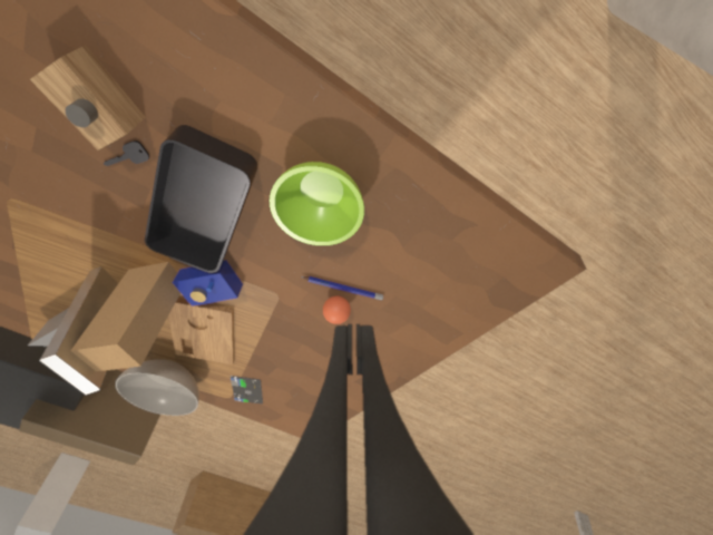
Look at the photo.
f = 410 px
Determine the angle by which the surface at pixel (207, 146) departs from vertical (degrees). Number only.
0

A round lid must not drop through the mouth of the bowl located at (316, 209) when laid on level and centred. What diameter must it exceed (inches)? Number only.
3.4

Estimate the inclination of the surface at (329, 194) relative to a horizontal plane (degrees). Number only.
0

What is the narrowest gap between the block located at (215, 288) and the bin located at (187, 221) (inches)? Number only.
0.4

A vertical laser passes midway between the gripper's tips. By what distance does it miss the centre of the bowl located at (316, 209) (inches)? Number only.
5.8

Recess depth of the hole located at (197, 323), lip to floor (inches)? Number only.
0.2

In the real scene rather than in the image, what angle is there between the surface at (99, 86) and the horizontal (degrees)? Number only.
90

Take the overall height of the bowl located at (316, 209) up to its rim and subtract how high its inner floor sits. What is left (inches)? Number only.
1.4

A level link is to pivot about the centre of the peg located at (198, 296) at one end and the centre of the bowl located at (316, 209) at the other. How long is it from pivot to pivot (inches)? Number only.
8.9

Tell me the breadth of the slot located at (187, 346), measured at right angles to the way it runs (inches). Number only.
0.7

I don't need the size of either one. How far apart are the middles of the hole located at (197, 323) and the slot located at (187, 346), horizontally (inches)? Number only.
2.7

